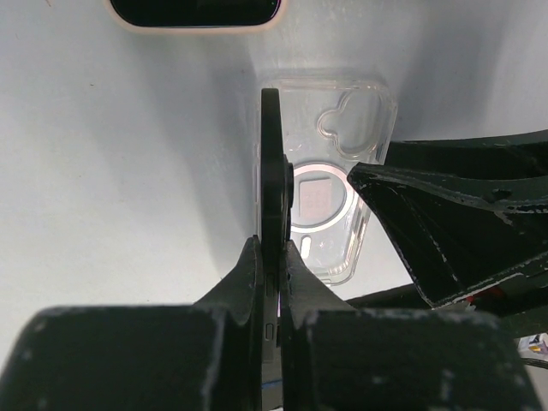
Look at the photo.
[request] Please tell me whether the point at (49, 80) or the point at (18, 312) is farther from the camera.
[reply] the point at (18, 312)
[request] Which object has the greater depth, the point at (147, 318) or the point at (192, 118)?
[reply] the point at (192, 118)
[request] is the point at (394, 14) nearer to camera compared to the point at (180, 187)
(Y/N)
[reply] Y
